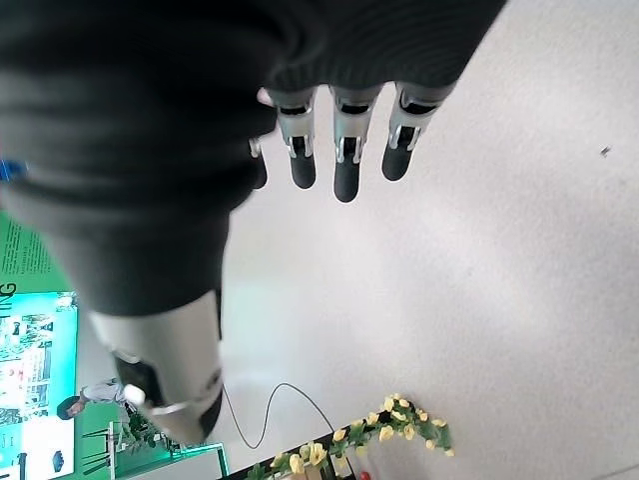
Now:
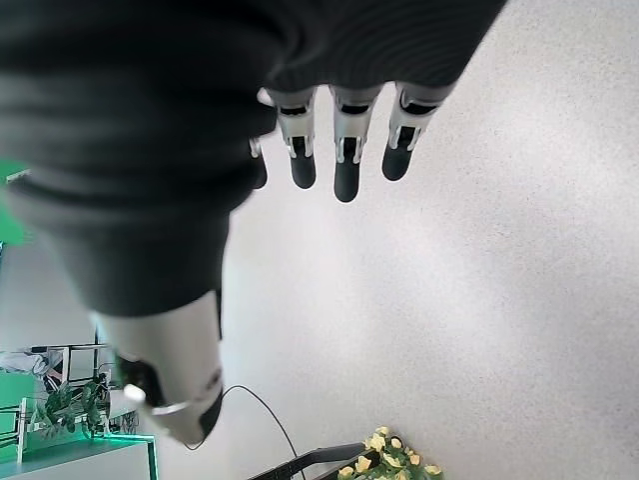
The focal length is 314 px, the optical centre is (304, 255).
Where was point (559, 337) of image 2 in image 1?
[515, 292]
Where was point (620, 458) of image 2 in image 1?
[580, 387]
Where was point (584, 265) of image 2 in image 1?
[524, 229]
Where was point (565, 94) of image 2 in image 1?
[489, 92]
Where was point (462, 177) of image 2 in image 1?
[424, 173]
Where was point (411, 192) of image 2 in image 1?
[390, 192]
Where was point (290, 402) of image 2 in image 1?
[324, 389]
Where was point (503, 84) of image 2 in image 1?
hidden
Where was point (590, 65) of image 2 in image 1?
[504, 64]
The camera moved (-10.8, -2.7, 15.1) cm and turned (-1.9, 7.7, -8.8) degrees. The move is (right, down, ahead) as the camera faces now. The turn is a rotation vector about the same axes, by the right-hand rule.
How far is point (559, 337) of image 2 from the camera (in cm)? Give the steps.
Same point in image 1: (515, 292)
Lens distortion: small
Corrected for the turn = (515, 292) rotated by (1.9, -7.7, 8.8) degrees = (451, 305)
Shift in x = 451 - 559 = -108 px
Pixels from centre = 451 - 304 = 147 px
Depth = (focal length * move right - pixels from centre * move ahead) / shift = (314 * (-10.8) - 147 * 15.1) / (-108) = (-3391.2 - 2219.7) / (-108) = -5610.9 / (-108) = 52.0 cm
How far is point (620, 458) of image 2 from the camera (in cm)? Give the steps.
Same point in image 1: (580, 387)
Lens distortion: too large to triangulate
Estimated depth ~ 45.2 cm
